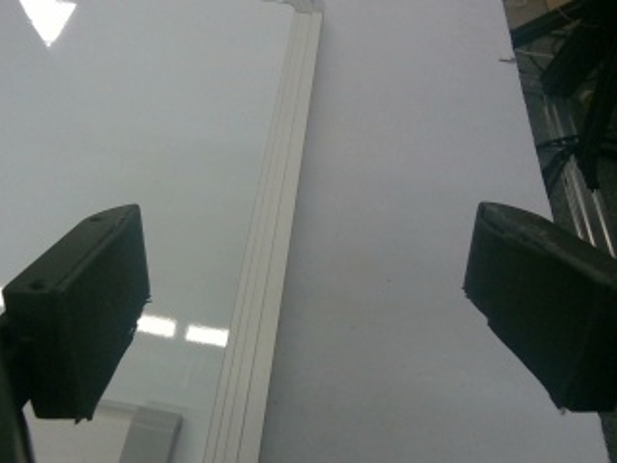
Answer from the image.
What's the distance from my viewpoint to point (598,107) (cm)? 89.4
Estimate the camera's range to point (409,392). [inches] 6.1
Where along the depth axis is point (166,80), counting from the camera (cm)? 22.1
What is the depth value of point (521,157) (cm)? 22.2
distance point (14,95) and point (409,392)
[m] 0.233
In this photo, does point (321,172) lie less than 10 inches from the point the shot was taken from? yes
